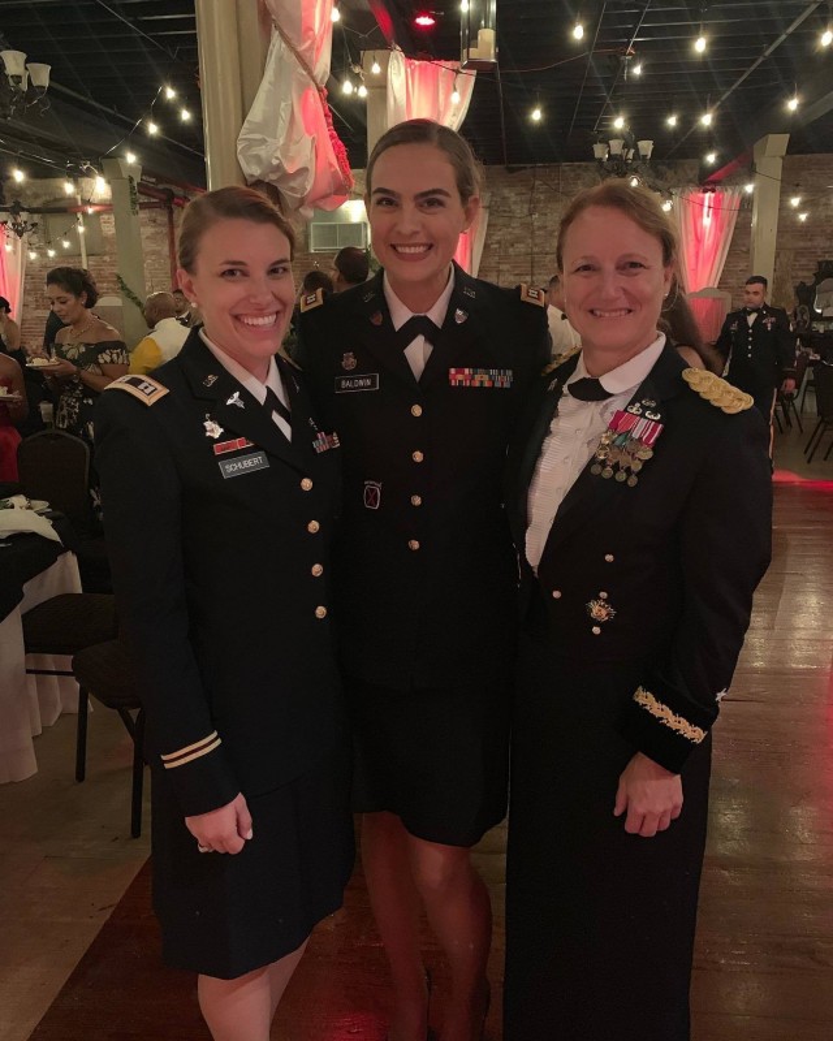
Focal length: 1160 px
What is the true length of the army service uniform jacket at pixel <220, 573>, not its size in pixels? Reply in plain English.
=> That's around 2.1 feet.
Distance of the army service uniform jacket at pixel <220, 573> from the lens? Reply in plain English.
=> 5.1 feet from the camera.
How far is the army service uniform jacket at pixel <220, 573> to the white dress shirt at pixel <578, 443>? Reply in plain English.
=> About 1.8 feet, straight-line.
How far would I have to move to get from the black uniform skirt at pixel <251, 878> to the banquet chair at pixel <122, 699> in a straight line? Reply in plain English.
=> My estimate is 3.2 feet.
How far back from the lens is the banquet chair at pixel <122, 699>? Reply in plain English.
=> Maybe 8.3 feet.
